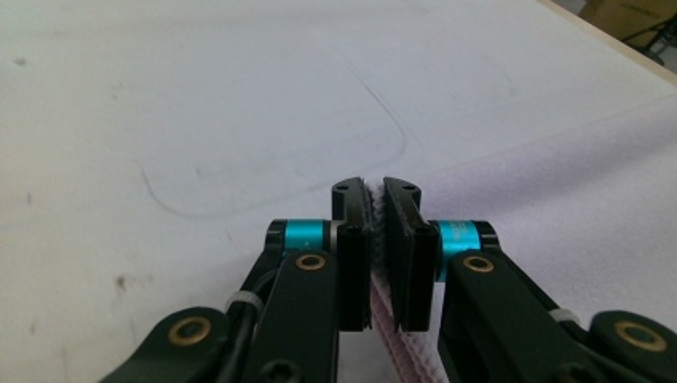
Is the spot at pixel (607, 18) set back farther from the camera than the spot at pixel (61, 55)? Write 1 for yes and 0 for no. 1
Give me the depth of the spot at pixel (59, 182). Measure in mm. 149
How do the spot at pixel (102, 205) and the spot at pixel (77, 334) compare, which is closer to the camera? spot at pixel (77, 334)
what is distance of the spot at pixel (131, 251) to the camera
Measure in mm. 136
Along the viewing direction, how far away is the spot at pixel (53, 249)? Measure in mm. 130
